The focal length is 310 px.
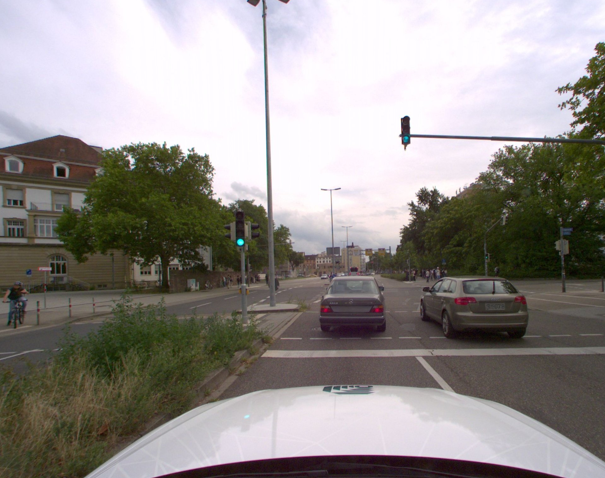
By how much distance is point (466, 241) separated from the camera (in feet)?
129

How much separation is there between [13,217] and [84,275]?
11.1 m

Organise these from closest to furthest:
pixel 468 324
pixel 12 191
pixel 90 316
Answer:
1. pixel 468 324
2. pixel 90 316
3. pixel 12 191

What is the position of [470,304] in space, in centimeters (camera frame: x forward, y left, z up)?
(580, -347, -132)

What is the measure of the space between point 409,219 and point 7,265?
219 feet

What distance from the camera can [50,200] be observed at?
154ft

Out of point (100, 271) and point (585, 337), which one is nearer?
point (585, 337)

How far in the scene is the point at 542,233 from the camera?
3252cm

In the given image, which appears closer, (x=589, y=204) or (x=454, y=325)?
(x=454, y=325)

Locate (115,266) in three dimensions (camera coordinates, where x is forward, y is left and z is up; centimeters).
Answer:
(4587, 2508, -400)

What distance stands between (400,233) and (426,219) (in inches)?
404

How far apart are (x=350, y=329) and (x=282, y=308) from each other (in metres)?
4.89

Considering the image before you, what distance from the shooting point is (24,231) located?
149ft

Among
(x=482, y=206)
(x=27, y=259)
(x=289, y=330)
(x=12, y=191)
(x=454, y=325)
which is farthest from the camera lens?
(x=12, y=191)

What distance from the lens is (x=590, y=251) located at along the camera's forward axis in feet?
92.6

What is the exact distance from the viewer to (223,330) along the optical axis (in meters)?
5.68

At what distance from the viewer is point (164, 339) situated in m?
4.52

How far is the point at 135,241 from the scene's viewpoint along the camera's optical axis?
35003mm

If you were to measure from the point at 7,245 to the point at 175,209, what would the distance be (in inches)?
807

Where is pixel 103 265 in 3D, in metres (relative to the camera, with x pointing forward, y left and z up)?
(45.35, 26.29, -3.76)

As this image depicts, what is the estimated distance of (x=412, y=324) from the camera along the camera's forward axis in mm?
8409

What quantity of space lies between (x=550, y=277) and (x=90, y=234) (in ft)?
153

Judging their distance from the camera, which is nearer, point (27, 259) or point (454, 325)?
point (454, 325)
